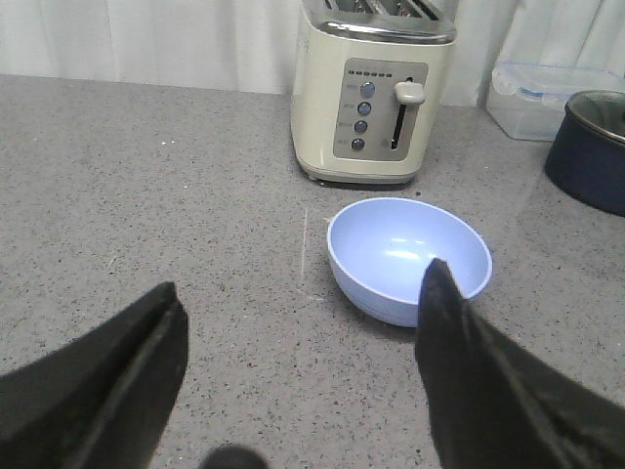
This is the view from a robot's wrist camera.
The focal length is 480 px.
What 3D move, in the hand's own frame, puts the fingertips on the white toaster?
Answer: Head 6.4 centimeters right, 5.0 centimeters up and 38.0 centimeters forward.
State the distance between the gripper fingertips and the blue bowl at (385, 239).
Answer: 34.5 centimeters away.
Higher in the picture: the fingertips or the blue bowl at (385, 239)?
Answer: The blue bowl at (385, 239) is higher in the picture.
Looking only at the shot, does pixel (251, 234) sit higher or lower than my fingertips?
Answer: Pixel (251, 234) is higher in the shot.
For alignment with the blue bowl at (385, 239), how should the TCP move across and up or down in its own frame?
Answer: The in-plane displacement from the gripper axis to the blue bowl at (385, 239) amounts to 7.3 centimeters right and 11.0 centimeters down.
